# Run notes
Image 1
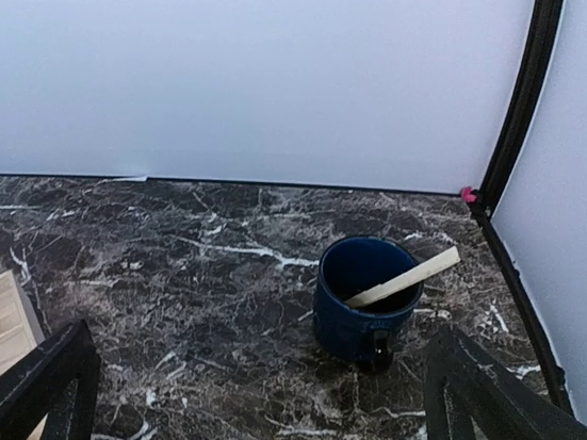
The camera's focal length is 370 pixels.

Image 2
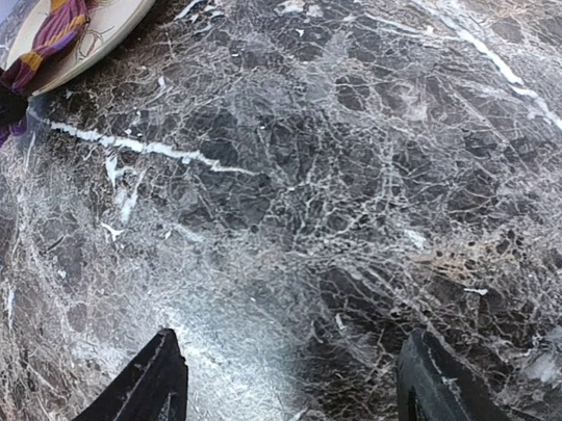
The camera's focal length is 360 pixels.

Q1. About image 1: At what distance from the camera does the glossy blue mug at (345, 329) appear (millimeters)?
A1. about 275 mm

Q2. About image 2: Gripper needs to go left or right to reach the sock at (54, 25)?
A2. left

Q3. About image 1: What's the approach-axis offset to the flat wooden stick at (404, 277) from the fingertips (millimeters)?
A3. about 151 mm

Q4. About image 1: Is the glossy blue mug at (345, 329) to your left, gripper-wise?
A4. no

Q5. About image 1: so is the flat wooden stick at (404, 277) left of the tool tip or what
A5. no

